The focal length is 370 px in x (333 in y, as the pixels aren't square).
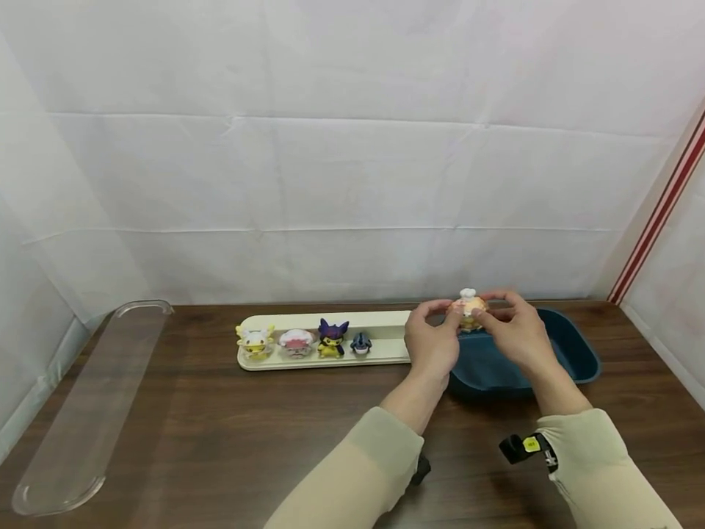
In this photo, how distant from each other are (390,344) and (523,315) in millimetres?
232

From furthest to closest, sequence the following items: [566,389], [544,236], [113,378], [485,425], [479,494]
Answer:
[544,236]
[113,378]
[485,425]
[479,494]
[566,389]

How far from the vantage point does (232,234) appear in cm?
62.6

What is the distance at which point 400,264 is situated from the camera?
2.236 ft

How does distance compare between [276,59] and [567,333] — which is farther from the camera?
[567,333]

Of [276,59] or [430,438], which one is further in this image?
[430,438]

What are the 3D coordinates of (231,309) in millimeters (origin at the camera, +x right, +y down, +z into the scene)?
(-223, 93, 703)

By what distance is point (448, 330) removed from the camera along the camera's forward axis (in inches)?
18.57

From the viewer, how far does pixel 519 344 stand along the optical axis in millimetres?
426

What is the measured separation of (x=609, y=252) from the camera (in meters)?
0.693

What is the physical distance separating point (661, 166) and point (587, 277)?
265 mm

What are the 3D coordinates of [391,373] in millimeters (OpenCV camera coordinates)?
(64, 201, 606)

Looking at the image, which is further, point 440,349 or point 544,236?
point 544,236

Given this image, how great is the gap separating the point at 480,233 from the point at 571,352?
278 mm

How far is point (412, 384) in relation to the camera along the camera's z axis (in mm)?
417

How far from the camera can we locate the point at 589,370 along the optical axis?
557 millimetres

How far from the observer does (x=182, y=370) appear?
60.6cm

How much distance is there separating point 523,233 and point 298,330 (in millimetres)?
447

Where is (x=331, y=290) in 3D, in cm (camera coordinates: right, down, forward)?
(-3.9, 5.6, 71.4)

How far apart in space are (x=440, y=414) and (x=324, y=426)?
0.173 meters

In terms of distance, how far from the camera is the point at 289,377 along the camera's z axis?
0.602 meters

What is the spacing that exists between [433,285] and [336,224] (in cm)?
23.6

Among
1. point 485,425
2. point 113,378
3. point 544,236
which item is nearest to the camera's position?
point 485,425
